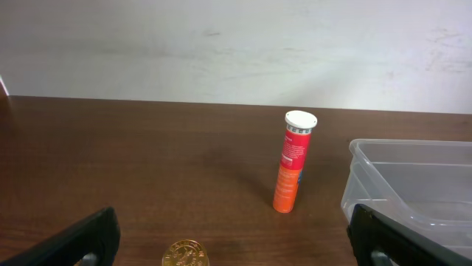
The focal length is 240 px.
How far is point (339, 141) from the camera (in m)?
0.490
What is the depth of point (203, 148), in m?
0.445
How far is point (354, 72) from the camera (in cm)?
59.3
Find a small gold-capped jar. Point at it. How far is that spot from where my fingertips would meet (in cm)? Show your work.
Where the fingertips would meet: pixel (234, 218), depth ≈ 9.5 cm
Small gold-capped jar: pixel (186, 254), depth ≈ 25.7 cm
Forward = object depth - fingertip depth = 25.7 - 9.5 = 16.2 cm
Right of the fingertips ≈ -5.3 cm
Down from the fingertips ≈ 9.7 cm
Distance = sqrt(forward^2 + right^2 + down^2) = sqrt(16.2^2 + (-5.3)^2 + 9.7^2) = 19.6 cm
